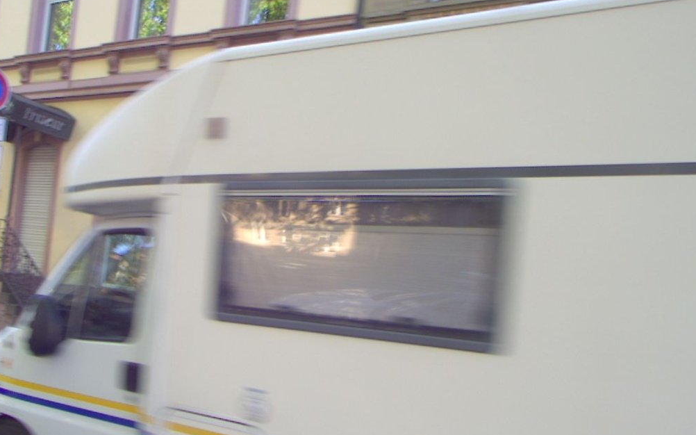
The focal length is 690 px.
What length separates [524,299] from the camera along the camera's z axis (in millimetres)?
2633

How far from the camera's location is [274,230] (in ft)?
10.3

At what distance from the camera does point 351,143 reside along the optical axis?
9.82 ft

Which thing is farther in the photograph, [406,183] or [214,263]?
[214,263]

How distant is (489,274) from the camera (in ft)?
8.94

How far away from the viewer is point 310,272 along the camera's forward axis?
305 cm

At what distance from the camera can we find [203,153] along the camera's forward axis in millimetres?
3325

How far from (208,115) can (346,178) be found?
83 centimetres

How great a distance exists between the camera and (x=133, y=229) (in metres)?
3.72

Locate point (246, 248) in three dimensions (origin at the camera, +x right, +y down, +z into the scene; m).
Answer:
(-0.48, 0.13, 3.19)

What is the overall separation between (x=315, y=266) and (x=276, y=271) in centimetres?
19

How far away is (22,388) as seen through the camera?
3.84m

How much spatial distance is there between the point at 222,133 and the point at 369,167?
2.41 ft

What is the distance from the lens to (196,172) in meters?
3.28

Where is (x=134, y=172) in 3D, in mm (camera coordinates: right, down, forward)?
(-1101, -232, 3484)

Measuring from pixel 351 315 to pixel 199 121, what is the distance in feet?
3.96

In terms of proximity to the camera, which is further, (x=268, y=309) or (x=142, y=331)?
(x=142, y=331)

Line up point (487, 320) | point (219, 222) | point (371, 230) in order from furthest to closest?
point (219, 222) > point (371, 230) > point (487, 320)

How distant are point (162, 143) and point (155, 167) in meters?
0.12

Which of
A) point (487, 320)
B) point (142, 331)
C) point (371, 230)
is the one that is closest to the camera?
point (487, 320)

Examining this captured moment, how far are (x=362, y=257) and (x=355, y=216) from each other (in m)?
0.19

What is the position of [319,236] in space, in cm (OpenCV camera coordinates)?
(-13, 8, 306)

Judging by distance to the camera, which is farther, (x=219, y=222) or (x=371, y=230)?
(x=219, y=222)
